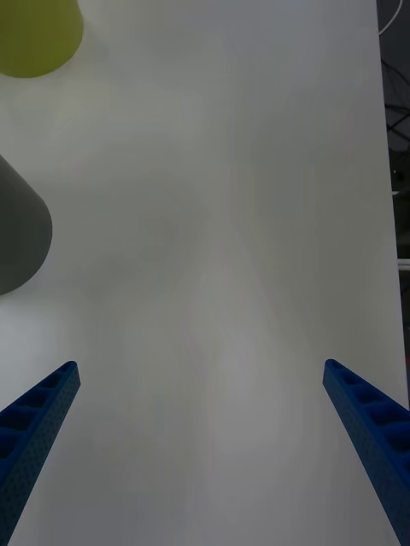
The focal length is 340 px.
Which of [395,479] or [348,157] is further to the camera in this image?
[348,157]

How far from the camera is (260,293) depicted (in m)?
0.396

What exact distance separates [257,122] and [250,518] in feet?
1.524

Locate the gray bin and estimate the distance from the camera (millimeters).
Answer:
(20, 231), 349 millimeters

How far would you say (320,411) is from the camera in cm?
36.5

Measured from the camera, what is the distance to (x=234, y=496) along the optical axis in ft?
1.165

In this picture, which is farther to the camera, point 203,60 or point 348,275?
point 203,60

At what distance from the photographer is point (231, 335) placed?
0.390 meters

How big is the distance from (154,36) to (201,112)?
142 mm

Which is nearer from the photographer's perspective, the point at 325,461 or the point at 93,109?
the point at 325,461

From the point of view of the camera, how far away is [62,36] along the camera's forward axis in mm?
444

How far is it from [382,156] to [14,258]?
45.3cm

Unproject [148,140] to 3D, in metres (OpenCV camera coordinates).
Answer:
(-0.074, -0.179, 0.444)

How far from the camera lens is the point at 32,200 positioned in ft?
1.237

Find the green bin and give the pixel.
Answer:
[38,33]

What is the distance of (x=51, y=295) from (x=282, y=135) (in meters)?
0.357

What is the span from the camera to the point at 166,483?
36.3 cm

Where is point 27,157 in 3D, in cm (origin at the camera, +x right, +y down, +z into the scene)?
(-24.0, -16.1, 45.5)

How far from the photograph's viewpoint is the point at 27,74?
47.0 cm
